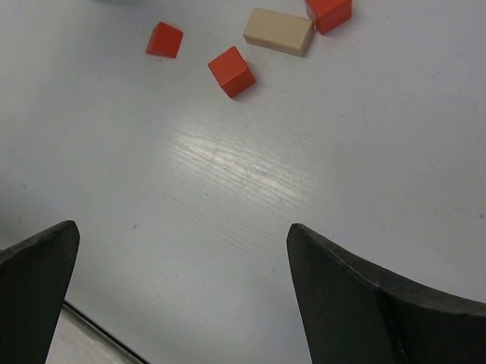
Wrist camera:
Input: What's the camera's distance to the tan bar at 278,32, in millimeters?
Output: Depth: 332 millimeters.
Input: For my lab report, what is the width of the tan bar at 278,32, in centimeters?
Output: I'd say 3.3 centimeters.
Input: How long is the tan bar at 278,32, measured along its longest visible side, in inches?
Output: Roughly 2.4 inches at its longest.
